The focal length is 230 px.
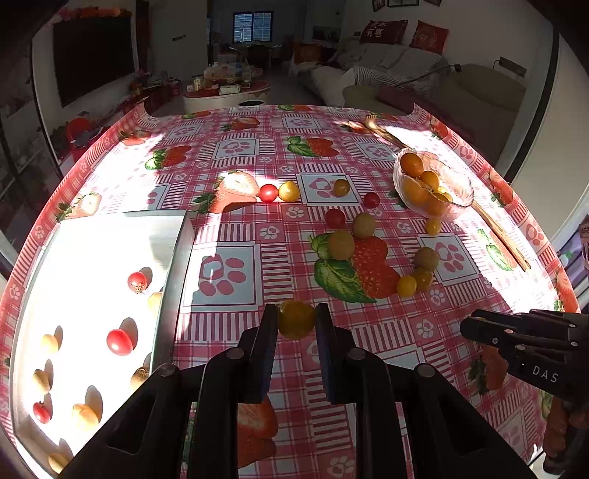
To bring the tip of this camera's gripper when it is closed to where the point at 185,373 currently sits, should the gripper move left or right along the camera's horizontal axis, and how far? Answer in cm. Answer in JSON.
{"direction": "left", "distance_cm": 4.2}

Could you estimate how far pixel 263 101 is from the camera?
1.398 metres

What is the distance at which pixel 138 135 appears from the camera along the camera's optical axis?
14.89 inches

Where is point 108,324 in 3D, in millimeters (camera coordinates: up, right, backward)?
(-65, -170, -144)

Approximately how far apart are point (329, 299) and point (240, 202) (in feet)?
0.492

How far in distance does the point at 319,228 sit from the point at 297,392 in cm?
15.9

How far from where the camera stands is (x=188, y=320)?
164 mm

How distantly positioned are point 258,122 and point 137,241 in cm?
35.4

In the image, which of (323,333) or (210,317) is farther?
(210,317)

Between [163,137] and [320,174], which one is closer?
[320,174]

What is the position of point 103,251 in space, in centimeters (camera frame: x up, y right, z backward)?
(0.1, -21.9, -18.9)

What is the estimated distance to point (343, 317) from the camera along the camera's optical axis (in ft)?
0.580

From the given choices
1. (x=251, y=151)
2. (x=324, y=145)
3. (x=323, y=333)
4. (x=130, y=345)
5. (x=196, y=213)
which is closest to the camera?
(x=323, y=333)

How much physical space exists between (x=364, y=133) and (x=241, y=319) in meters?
0.439

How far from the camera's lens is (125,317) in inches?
6.02

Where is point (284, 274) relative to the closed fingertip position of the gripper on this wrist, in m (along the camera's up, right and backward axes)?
(0.015, -0.010, -0.068)

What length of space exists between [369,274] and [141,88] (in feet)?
12.553

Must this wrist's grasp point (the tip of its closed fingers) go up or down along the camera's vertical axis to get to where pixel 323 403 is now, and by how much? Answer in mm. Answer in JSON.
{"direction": "down", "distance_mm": 72}

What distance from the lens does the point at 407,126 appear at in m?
0.495

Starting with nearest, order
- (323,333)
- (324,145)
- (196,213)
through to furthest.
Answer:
(323,333), (196,213), (324,145)

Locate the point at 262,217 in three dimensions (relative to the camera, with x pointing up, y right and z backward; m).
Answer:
(0.037, -0.037, -0.241)

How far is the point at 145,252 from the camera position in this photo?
0.197 metres

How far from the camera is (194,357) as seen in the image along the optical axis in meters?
0.146

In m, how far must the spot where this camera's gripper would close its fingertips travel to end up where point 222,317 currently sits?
0.073

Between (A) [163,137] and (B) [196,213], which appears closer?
(B) [196,213]

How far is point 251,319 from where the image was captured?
0.171m

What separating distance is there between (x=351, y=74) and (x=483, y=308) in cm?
163.8
